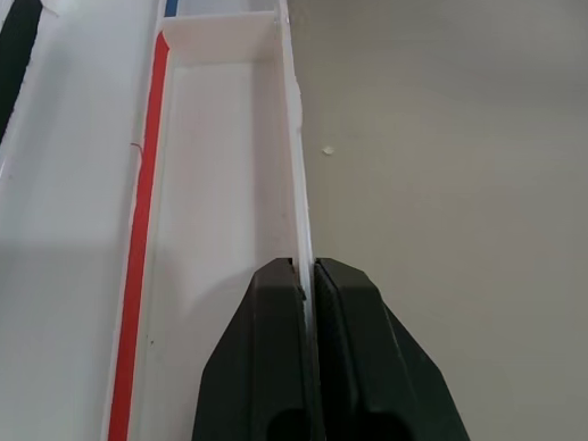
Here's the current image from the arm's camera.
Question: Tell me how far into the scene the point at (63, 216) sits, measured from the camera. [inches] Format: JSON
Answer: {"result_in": 4.5}

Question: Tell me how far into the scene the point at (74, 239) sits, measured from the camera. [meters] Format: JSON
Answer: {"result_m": 0.111}

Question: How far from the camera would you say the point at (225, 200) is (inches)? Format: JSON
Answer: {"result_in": 4.8}

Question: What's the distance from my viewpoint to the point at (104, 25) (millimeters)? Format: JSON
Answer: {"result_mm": 149}

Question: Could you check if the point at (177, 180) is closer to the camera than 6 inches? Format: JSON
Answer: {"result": true}

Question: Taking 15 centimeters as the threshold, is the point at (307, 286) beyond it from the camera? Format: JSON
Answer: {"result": false}

